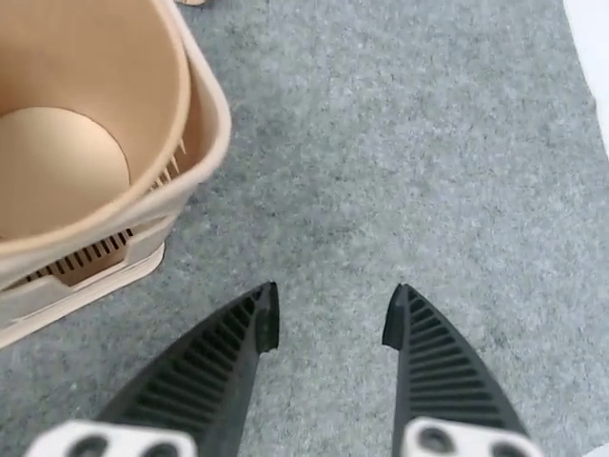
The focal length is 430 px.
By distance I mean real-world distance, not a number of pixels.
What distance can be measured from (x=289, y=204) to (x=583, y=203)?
0.906 ft

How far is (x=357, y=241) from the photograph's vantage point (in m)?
0.29

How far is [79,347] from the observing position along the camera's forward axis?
214 mm

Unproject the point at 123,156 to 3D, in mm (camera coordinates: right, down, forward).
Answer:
(-97, -37, 237)

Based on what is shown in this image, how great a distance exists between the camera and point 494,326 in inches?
12.35

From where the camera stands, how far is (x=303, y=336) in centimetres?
25.8

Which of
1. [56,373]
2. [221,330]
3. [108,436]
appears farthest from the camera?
[56,373]

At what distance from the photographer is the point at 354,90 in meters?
0.31

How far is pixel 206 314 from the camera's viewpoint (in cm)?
24.0

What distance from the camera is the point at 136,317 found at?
0.743 feet

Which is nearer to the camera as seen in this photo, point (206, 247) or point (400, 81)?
point (206, 247)

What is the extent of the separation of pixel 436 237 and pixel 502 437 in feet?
0.81

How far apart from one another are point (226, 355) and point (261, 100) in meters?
0.21

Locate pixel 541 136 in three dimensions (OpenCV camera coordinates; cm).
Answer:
(21.1, -7.6, 37.9)

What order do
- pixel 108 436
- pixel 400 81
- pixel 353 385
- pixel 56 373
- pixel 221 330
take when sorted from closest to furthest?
pixel 108 436 < pixel 221 330 < pixel 56 373 < pixel 353 385 < pixel 400 81

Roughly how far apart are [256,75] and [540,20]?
0.30 m

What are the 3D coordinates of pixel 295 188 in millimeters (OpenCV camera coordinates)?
(-3, -23, 277)

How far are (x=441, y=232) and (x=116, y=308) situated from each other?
22.0 centimetres

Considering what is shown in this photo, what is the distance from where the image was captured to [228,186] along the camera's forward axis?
260mm

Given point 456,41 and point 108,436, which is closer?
point 108,436

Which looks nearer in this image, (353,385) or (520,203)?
(353,385)

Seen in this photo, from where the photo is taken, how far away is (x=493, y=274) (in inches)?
12.77

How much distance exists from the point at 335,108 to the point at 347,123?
14mm
